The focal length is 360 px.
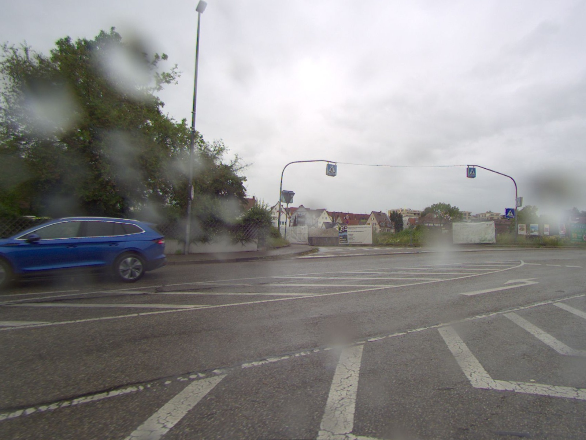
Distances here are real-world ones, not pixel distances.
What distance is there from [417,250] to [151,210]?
14.4 m

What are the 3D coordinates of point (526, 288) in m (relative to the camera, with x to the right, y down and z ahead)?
(5.62, 1.59, 8.53)

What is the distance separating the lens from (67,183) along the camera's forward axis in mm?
13928

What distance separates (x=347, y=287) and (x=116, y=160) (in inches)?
391

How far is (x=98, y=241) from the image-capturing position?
353 inches

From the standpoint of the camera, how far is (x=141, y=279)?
9.28 metres

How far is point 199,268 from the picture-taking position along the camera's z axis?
38.0 feet

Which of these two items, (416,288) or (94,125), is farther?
(94,125)

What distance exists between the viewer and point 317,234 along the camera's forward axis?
3764 cm

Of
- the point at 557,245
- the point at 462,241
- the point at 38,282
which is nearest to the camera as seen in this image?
the point at 38,282

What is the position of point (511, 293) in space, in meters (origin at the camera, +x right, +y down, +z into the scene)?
(4.97, 1.59, 8.06)

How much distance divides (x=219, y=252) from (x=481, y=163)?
25.8m

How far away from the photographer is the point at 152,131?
15922 mm

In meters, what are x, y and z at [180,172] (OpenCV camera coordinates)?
(-5.30, -2.13, 17.25)

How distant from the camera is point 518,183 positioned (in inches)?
1193

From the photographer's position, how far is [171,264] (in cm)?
988

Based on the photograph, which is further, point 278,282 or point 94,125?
point 94,125

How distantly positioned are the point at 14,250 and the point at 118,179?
7.07 meters

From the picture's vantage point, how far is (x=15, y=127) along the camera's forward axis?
48.4 ft

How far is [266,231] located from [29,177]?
1088 cm

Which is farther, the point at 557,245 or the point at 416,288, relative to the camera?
the point at 557,245

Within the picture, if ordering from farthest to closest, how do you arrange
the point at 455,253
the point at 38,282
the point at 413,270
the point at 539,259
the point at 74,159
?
1. the point at 455,253
2. the point at 539,259
3. the point at 74,159
4. the point at 413,270
5. the point at 38,282

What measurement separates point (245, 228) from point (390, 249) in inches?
300
